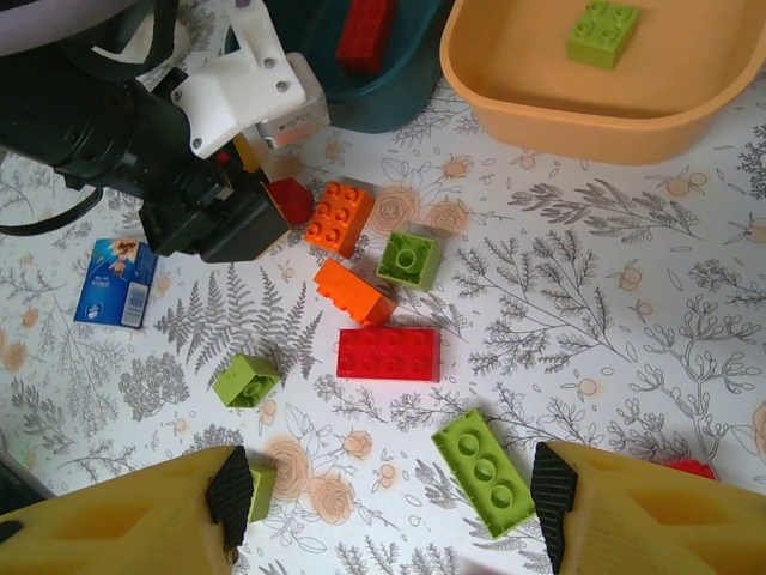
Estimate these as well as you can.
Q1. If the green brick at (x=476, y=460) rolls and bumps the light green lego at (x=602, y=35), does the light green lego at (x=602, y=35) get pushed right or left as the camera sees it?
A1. right

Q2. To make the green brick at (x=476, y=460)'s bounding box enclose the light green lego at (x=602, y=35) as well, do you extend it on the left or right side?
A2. right

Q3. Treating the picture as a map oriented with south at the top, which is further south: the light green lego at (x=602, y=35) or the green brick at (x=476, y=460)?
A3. the light green lego

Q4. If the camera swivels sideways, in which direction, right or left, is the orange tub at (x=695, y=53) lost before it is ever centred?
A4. left

